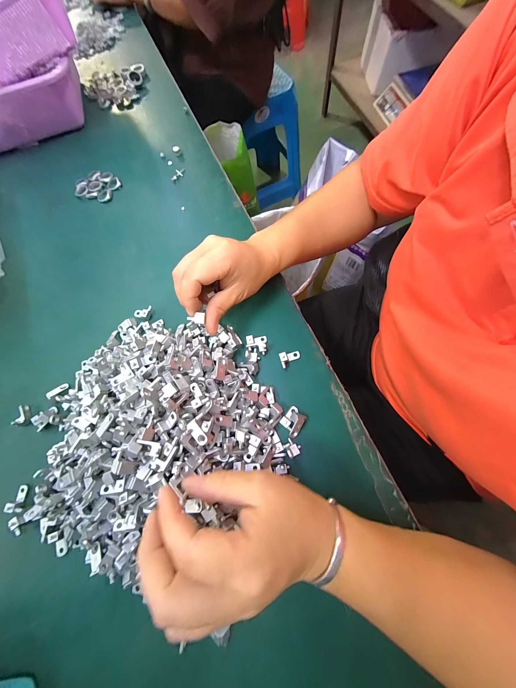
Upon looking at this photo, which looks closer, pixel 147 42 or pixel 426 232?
pixel 426 232

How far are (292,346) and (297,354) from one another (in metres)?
0.011

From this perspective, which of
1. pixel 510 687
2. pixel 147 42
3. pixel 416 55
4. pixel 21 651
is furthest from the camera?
pixel 416 55

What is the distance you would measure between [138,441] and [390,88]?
1.558 meters

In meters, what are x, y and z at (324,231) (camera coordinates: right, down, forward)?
(0.079, -0.134, 0.288)

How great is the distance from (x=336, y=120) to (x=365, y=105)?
0.834ft

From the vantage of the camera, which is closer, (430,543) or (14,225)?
(430,543)

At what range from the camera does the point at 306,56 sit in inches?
58.33

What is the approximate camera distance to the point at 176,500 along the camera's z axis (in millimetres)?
150

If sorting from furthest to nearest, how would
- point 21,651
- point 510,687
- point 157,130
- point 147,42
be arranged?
1. point 147,42
2. point 157,130
3. point 21,651
4. point 510,687

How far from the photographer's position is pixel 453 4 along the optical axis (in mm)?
661

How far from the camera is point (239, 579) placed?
12.6 centimetres

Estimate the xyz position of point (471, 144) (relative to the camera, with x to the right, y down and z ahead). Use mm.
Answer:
(149, -140, 170)

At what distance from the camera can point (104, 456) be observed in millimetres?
219

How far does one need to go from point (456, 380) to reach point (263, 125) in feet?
3.389

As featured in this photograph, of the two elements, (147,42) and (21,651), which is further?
(147,42)

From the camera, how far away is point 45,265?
35.7cm

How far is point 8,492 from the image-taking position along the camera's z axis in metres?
0.258

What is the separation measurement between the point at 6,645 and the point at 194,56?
108.8 cm

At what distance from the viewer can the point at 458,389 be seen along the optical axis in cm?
17.7

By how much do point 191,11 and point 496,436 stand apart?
82.8cm

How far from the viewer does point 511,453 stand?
0.150 m

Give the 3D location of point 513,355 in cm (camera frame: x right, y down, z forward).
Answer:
(16.5, 0.8, 15.6)
